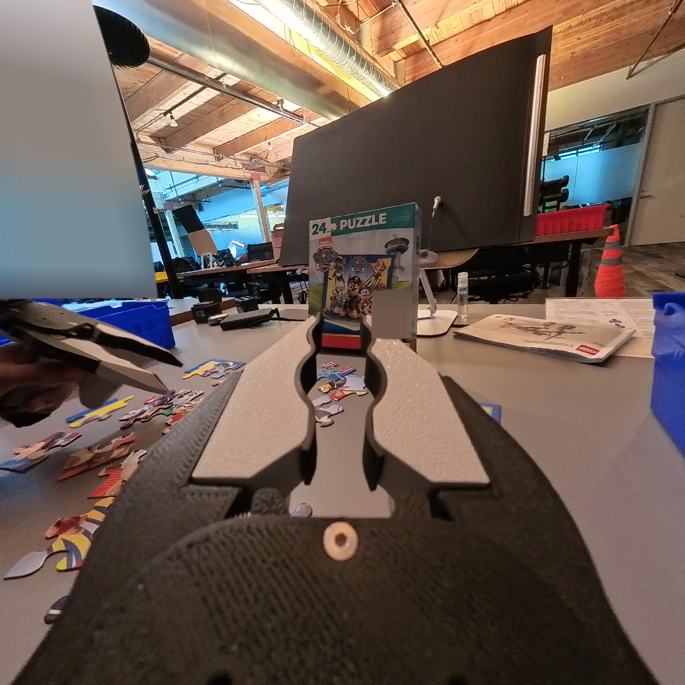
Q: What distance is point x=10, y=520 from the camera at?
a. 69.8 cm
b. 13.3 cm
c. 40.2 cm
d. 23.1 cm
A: d.
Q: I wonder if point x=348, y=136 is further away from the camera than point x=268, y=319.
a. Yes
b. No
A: b.
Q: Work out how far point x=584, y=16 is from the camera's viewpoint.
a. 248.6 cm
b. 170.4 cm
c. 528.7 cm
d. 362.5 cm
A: d.
